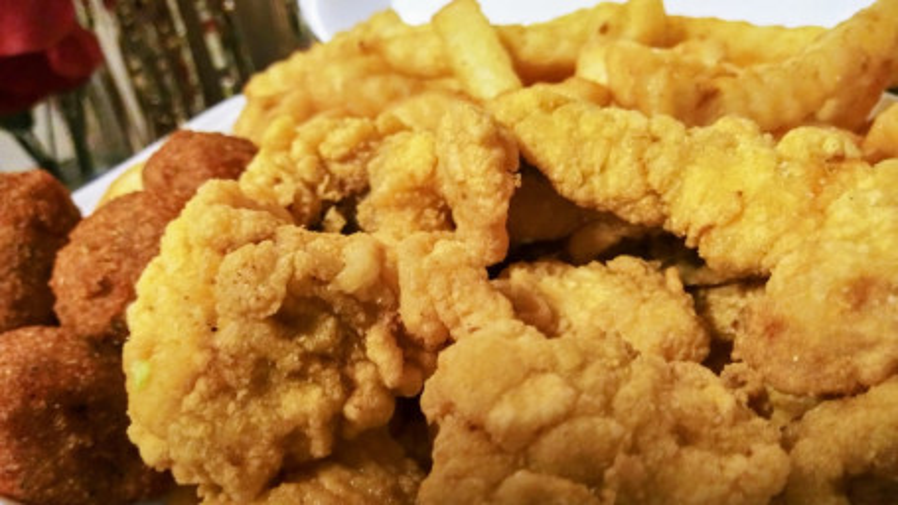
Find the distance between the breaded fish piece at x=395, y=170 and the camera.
~35.0 cm
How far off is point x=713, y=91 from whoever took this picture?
~38.0 cm
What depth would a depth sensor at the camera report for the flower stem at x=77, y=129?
~68.1 cm
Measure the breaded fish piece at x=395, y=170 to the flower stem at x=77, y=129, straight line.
~37.5 cm
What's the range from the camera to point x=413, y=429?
~33.4 cm
